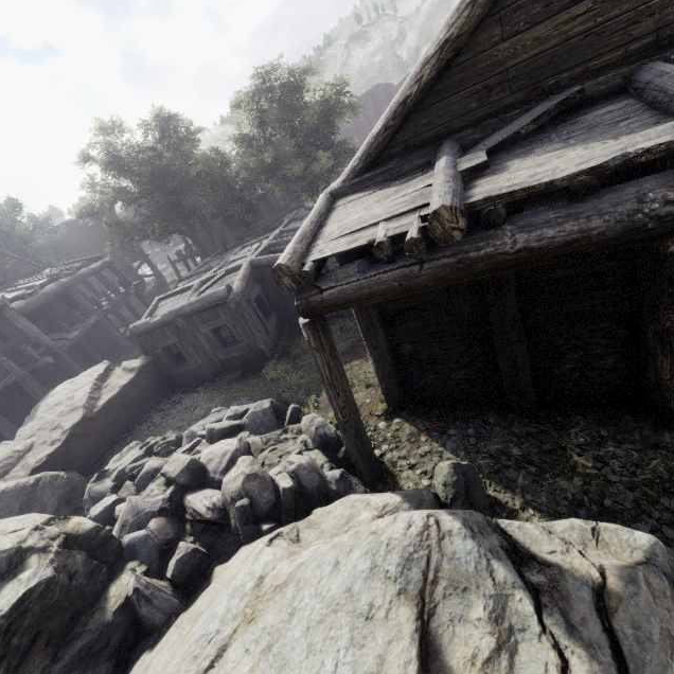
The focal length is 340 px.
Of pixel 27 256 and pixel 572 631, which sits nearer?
pixel 572 631

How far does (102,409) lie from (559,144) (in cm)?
1306

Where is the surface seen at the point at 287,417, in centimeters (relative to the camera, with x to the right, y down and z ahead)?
(-123, 199, 846)

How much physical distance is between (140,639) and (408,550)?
4.52 metres

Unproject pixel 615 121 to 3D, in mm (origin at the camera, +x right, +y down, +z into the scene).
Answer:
(2972, -2305, 3622)

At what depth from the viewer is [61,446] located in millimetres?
9438

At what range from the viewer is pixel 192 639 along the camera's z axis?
395 cm

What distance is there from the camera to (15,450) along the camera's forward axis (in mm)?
9352

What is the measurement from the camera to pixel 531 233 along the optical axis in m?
3.37

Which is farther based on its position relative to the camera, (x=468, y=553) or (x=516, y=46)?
(x=516, y=46)

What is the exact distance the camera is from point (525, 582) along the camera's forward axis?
10.9 ft

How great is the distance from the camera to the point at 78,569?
4900 millimetres

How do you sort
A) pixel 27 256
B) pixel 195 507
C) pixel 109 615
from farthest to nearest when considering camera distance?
1. pixel 27 256
2. pixel 195 507
3. pixel 109 615

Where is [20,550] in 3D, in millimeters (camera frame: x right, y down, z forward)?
(-4238, 2859, 4544)

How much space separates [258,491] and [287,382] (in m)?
5.14

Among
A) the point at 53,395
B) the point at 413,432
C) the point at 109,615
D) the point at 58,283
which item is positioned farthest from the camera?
the point at 58,283

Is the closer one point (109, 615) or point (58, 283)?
point (109, 615)

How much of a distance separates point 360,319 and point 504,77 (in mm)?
4307

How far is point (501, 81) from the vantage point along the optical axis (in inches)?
178

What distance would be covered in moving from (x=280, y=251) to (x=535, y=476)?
40.4ft

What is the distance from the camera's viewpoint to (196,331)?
1217 cm

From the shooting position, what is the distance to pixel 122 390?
11.6m

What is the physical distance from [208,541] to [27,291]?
1667 centimetres
